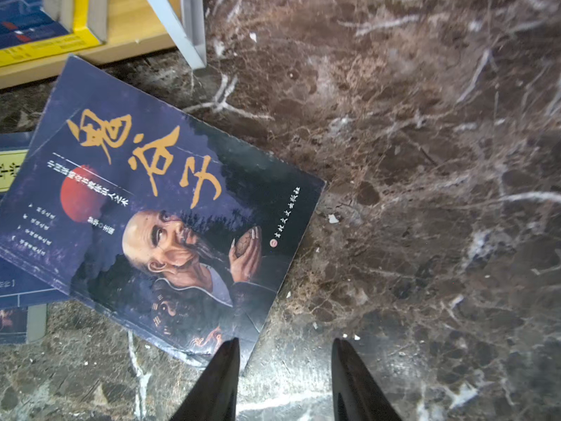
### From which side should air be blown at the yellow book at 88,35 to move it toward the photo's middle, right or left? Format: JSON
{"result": "left"}

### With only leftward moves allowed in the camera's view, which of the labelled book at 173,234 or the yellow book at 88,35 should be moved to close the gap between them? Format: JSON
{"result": "the labelled book"}

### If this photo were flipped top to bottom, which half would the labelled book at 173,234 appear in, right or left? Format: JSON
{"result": "left"}

